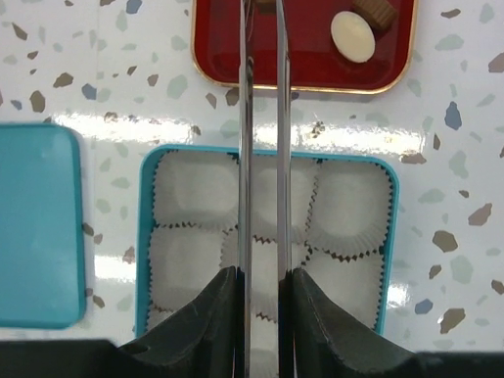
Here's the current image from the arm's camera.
Q1. Which way, rightward or leftward in the camera's view, must the teal lid be slid to knock into the brown bar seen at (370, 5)?
A1. Rightward

Q2. The teal lid lands on which side, left or right, if the image is flipped side-to-side?
A2. Right

Q3. Splitting the image down the middle, would the right piece hold more or less of the brown bar than the left piece?
A3. More

